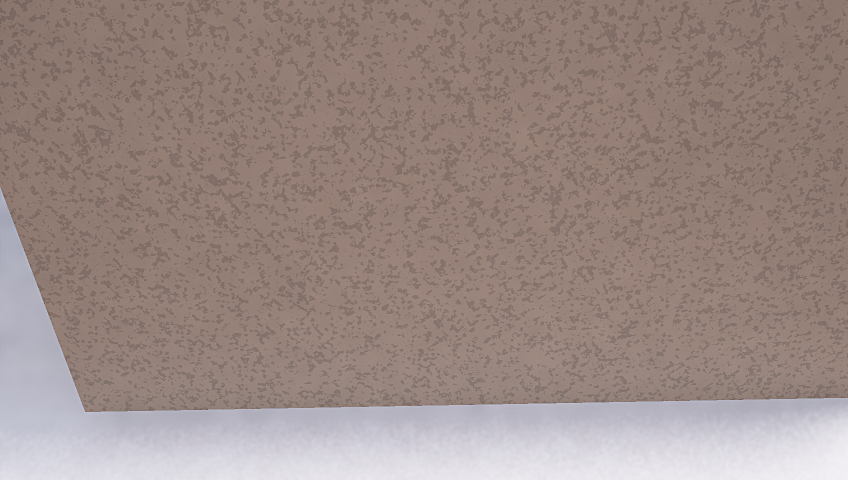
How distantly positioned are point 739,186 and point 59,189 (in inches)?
10.73

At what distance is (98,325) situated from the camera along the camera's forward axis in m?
0.354

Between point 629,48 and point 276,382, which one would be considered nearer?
point 629,48

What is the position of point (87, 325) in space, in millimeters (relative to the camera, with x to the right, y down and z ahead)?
(-152, 39, 354)

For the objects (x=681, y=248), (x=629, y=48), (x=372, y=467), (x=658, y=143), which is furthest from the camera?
(x=372, y=467)

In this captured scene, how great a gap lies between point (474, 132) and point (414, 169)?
0.092 ft

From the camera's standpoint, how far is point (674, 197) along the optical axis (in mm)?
316

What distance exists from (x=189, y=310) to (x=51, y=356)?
0.401 ft

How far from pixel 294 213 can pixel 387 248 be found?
0.041 m

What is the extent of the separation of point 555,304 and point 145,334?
18.6cm

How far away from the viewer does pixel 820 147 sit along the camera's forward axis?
304 millimetres

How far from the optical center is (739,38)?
0.280 m

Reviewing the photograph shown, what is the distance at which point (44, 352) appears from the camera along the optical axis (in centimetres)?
42.2

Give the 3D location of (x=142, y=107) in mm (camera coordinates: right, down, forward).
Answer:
(-106, -50, 295)

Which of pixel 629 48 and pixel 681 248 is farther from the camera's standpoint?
pixel 681 248

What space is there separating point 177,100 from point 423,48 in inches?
3.71

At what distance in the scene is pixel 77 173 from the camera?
31.0 cm

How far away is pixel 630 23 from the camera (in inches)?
10.89

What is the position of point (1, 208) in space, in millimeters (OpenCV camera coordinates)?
(-297, -22, 550)

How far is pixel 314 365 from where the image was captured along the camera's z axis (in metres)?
0.367

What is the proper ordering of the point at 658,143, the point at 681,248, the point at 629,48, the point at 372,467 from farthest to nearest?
1. the point at 372,467
2. the point at 681,248
3. the point at 658,143
4. the point at 629,48

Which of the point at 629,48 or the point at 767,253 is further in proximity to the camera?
the point at 767,253

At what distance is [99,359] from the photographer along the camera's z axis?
1.199ft
